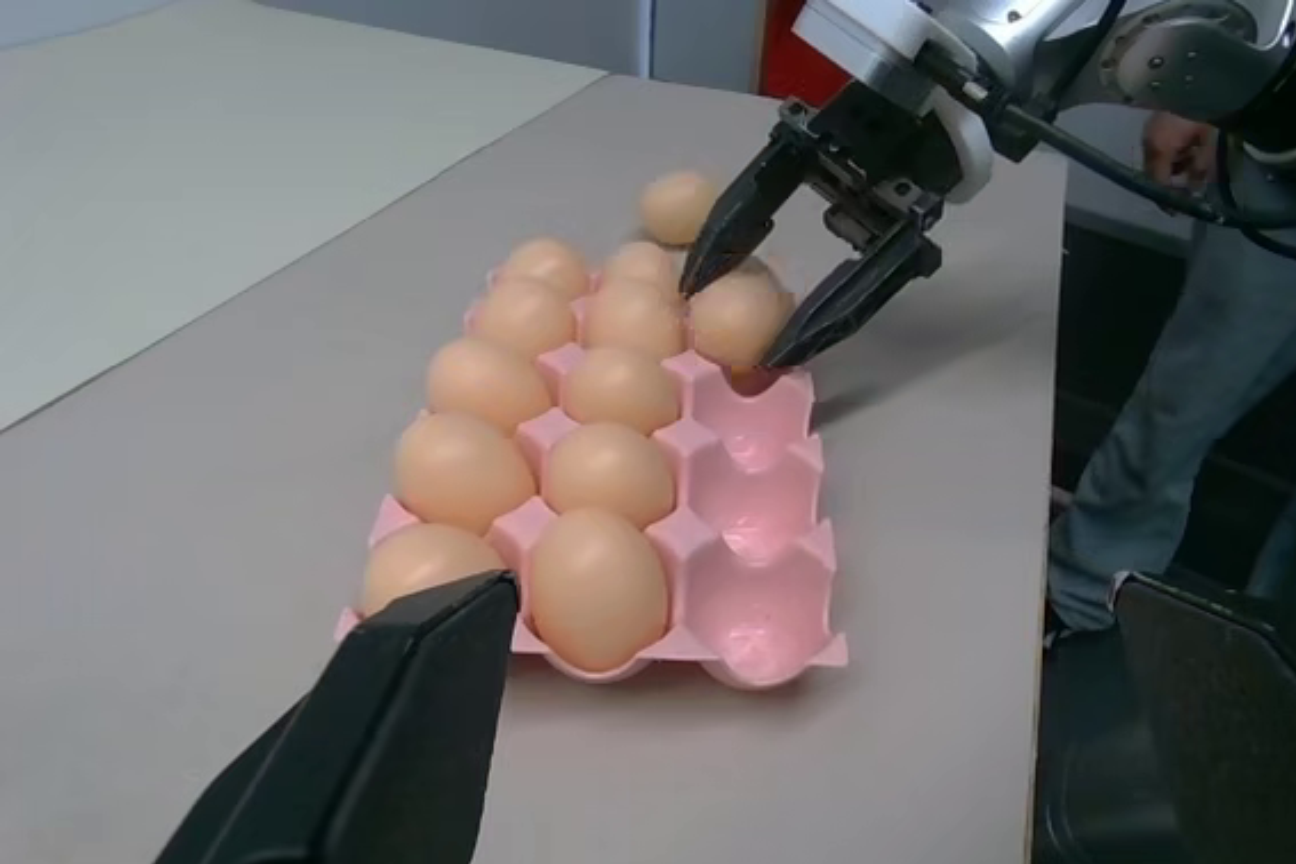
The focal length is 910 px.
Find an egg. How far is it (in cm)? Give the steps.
Position in the image: (597, 577)
Edge pixels: (598, 510), (598, 670)
Apparent span = 670 - 510 = 160 px
Actual span ≈ 4.3 cm
Distance from the camera = focal length × actual span / apparent span = 910 × 4.3 / 160 = 24.5 cm
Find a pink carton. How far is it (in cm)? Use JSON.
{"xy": [744, 547], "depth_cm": 27.6}
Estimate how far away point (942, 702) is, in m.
0.257
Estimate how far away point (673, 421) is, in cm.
30.8
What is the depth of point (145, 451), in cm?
31.1
